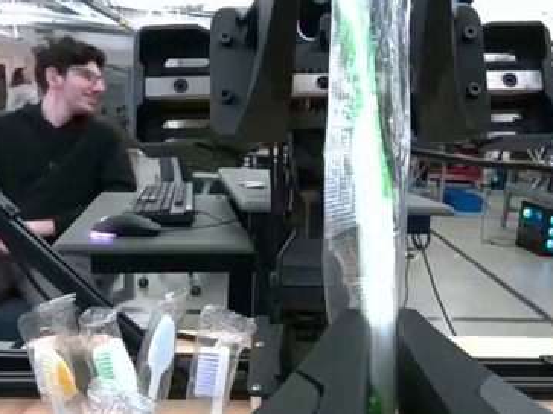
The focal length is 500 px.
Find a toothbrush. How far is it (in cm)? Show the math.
Position in the image: (160, 349)
Opposite edges: (156, 399), (163, 316)
Apparent size = √((163 − 156)² + (399 − 316)²) = 83 px
True size ≈ 4.9 cm
Distance from the camera = focal length × true size ÷ apparent size = 500 × 4.9 ÷ 83 = 29.5 cm
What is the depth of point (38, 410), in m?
0.510
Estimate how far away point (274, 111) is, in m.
0.184
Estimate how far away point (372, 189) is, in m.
0.107
